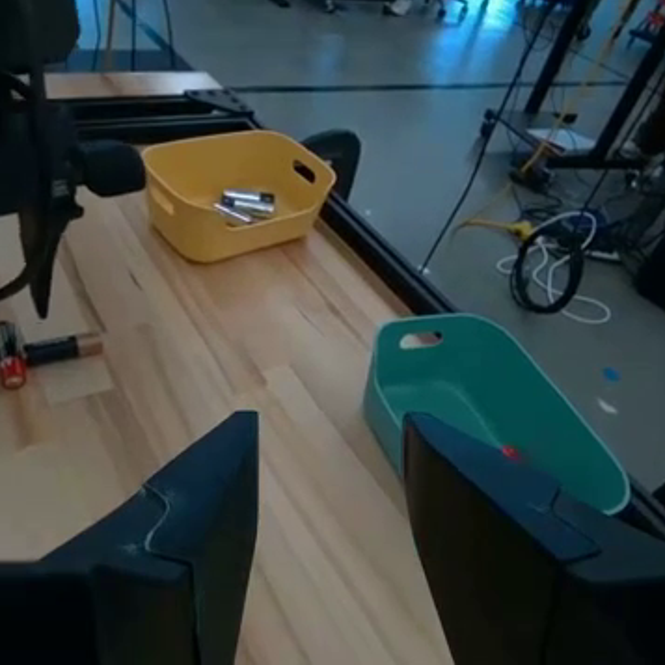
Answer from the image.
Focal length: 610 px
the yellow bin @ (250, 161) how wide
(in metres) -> About 0.162 m.
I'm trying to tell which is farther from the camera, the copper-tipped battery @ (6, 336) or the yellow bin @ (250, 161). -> The yellow bin.
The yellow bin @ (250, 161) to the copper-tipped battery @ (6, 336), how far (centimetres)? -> About 29.1 cm.
